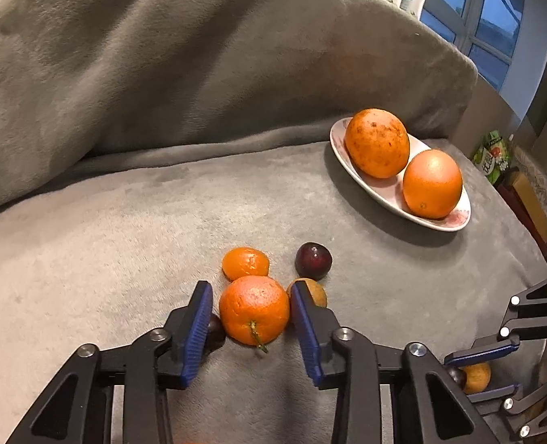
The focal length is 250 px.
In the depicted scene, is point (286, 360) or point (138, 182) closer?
point (286, 360)

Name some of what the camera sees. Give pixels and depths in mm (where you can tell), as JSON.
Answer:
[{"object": "brown fruit", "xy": [315, 293]}, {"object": "grey blanket", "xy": [95, 246], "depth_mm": 138}, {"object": "stemmed tangerine", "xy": [254, 310], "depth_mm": 110}, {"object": "plate", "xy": [342, 157], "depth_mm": 211}, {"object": "dark plum", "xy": [312, 260], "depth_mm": 152}, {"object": "dark fruit", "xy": [216, 331], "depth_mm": 116}]

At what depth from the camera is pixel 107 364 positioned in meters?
0.059

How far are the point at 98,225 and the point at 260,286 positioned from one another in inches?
5.04

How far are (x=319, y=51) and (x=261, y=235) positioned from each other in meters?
0.174

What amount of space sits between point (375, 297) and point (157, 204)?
0.564ft

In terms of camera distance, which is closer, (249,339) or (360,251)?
(249,339)

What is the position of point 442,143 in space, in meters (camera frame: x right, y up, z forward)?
(0.335, 0.153, 0.388)

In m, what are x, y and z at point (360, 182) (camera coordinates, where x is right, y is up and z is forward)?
(0.070, 0.032, 0.190)

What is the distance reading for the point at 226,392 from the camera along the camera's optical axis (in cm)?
10.4

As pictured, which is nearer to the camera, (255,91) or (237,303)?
(237,303)

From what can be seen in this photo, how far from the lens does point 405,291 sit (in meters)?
0.164

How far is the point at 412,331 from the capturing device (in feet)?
0.468

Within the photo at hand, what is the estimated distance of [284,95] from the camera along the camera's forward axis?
22.1 cm

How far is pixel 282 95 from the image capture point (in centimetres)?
21.9

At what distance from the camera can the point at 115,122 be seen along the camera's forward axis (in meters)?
0.161

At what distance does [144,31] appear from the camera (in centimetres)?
11.4
